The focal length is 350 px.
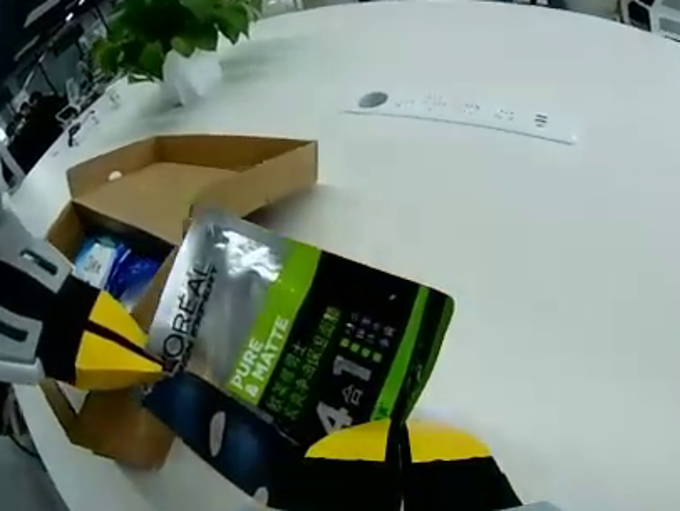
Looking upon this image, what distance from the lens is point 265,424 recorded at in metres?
0.142

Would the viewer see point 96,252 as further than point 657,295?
Yes

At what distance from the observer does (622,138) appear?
280 mm

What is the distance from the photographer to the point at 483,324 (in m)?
0.217

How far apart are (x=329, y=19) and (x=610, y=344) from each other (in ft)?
3.064

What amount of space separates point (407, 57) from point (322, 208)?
1.118 ft

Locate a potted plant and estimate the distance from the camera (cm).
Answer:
[180, 22], 49.8 cm

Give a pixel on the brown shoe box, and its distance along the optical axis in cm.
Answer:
(188,176), 38.6 cm

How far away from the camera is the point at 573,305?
0.662 ft

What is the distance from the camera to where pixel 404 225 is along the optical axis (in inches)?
11.29

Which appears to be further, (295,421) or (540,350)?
(540,350)

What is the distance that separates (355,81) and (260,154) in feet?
0.735

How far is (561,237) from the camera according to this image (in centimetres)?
23.6

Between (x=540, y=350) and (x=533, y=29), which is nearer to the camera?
(x=540, y=350)

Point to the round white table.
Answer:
(613, 242)

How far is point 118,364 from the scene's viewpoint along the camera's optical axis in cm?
14.0

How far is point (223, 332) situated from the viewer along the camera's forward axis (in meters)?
0.163

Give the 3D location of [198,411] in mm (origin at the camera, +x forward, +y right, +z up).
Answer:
(152, -72, -75)

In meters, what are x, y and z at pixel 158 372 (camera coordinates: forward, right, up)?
(0.158, -0.096, -0.058)

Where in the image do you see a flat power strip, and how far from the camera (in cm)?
(473, 114), 35.8 cm

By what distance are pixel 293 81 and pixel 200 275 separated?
0.476 meters
